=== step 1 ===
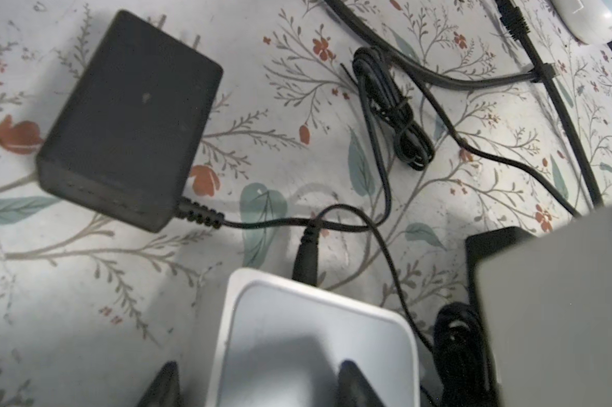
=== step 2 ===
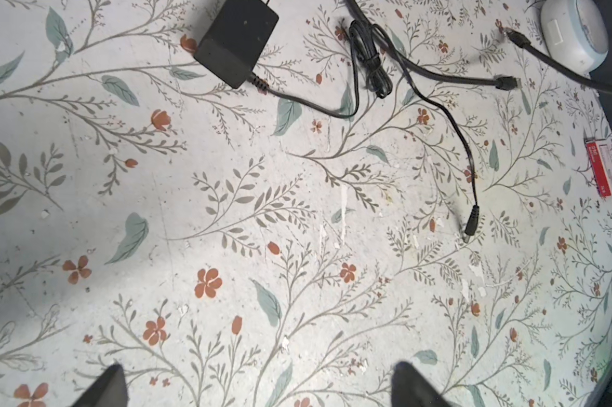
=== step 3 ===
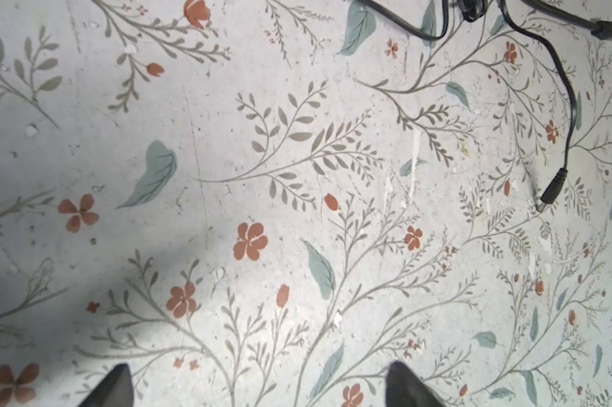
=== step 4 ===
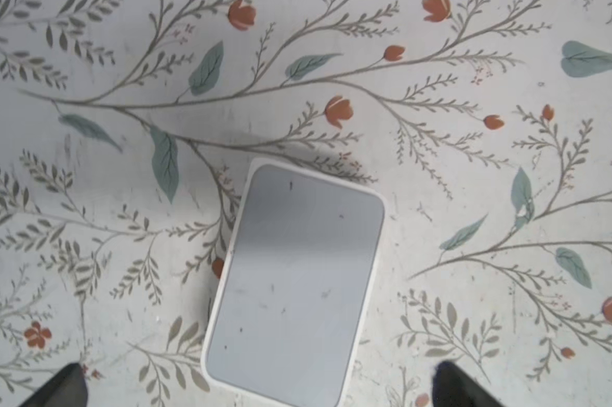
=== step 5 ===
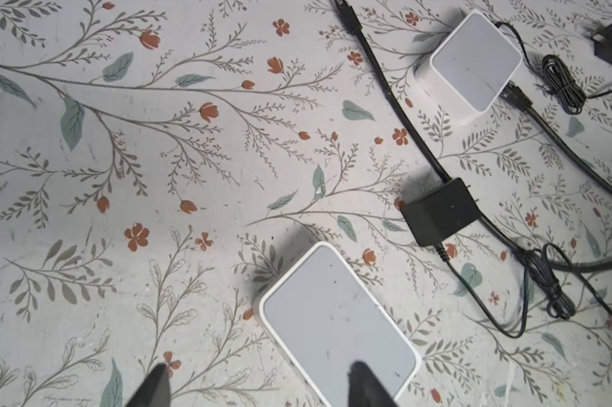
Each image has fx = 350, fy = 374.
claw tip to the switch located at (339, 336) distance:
0.15 m
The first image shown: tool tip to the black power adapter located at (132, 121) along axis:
0.03 m
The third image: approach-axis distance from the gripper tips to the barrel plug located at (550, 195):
0.17 m
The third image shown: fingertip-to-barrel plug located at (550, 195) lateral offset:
Right by 0.22 m
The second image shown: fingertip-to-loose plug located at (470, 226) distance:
0.28 m
